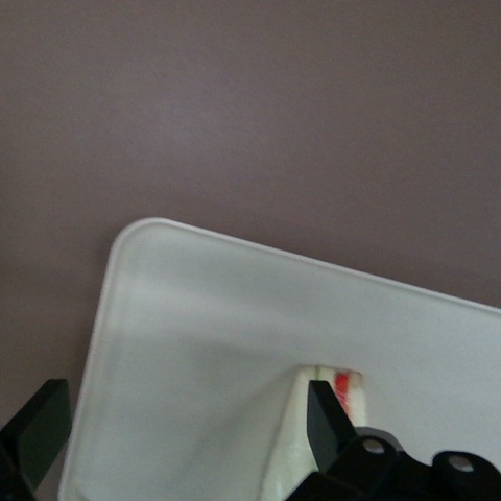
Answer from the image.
Input: the sandwich at pixel [287, 444] relative to the jaws, all three axes please
Tell me briefly.
Output: About 6.5cm to the right, 12.0cm down and 13.6cm forward.
Input: Quick sanity check: is the tray at pixel [199, 314] closer than 6cm to the end effector tips?
Output: Nope.
